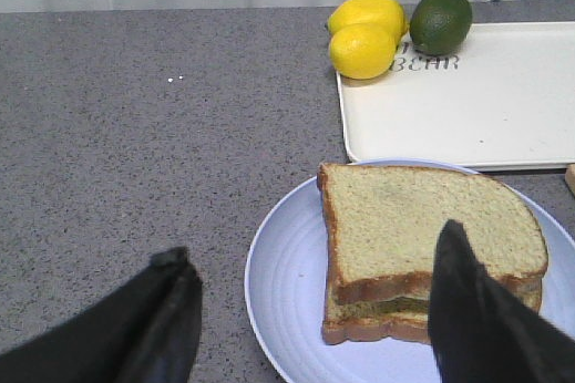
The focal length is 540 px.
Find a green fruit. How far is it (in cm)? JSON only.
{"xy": [442, 17], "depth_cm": 59.1}
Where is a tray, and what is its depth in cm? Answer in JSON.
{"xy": [531, 96], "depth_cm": 56.3}
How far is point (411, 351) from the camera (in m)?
0.339
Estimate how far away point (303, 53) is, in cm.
63.9
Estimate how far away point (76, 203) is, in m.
0.444
